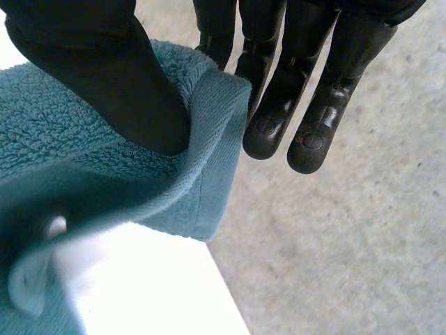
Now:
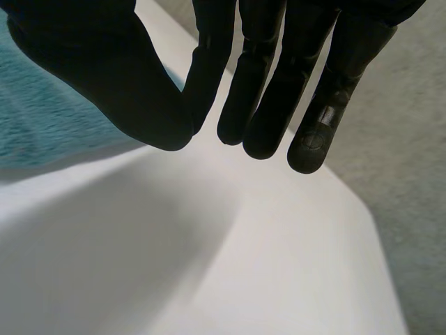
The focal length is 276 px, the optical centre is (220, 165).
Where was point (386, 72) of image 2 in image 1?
[328, 259]
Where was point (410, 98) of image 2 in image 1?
[344, 293]
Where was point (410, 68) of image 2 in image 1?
[350, 265]
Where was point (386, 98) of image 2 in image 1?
[322, 283]
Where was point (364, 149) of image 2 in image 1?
[288, 325]
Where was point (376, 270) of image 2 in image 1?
out of view
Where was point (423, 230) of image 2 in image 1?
out of view
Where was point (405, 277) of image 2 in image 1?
out of view
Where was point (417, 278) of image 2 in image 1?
out of view
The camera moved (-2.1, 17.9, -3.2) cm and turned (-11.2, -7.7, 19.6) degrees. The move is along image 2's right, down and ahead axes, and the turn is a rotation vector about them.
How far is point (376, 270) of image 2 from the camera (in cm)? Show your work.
Match in image 1: out of view, so can't triangulate
Depth ≈ 44.4 cm
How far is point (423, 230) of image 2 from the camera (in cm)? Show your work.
Match in image 1: out of view, so can't triangulate
Depth ≈ 63.0 cm
